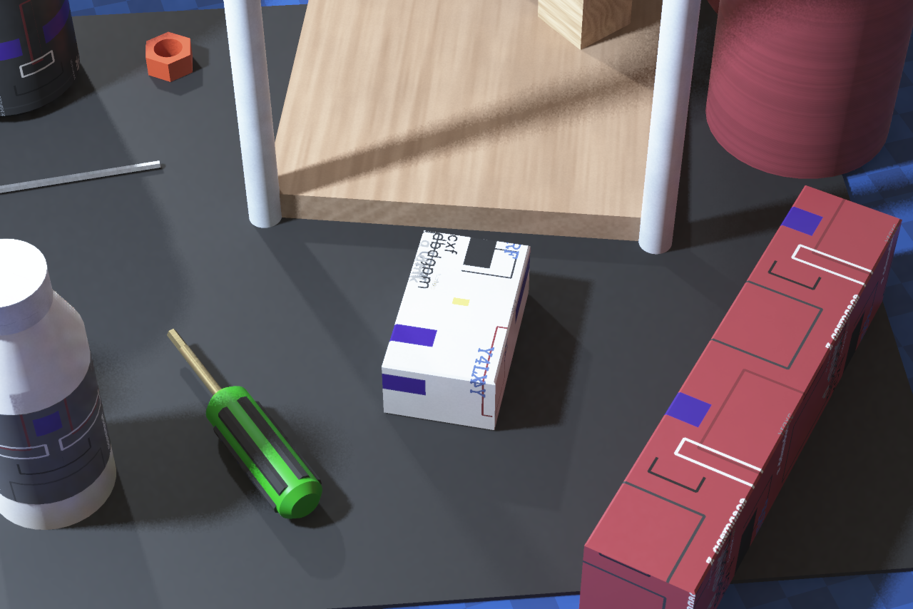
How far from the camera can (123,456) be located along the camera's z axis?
0.67 m

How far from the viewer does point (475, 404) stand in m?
0.67

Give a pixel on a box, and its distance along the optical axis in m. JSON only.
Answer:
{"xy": [456, 330], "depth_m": 0.678}

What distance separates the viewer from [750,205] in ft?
2.50

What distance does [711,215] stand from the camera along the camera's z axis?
0.76 meters

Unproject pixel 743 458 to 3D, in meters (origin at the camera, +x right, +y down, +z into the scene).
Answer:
(0.095, 0.051, 0.614)

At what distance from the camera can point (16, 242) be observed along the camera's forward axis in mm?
597

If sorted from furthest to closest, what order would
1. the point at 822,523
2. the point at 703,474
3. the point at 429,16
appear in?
the point at 429,16 → the point at 822,523 → the point at 703,474

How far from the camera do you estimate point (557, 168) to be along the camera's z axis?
757 mm

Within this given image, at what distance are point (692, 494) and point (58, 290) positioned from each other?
27.2 cm

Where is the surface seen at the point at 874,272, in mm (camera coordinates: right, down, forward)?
(152, -12, 676)

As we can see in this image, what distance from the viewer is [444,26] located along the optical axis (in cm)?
81.8

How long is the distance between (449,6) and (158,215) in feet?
0.55

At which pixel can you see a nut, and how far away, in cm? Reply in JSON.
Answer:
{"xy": [169, 56], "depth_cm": 82.5}

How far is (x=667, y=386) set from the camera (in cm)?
69.6

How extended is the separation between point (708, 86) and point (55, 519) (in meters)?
0.33

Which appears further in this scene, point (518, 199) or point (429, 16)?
point (429, 16)

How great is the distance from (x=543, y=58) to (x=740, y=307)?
190mm

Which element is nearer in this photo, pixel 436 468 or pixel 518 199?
pixel 436 468
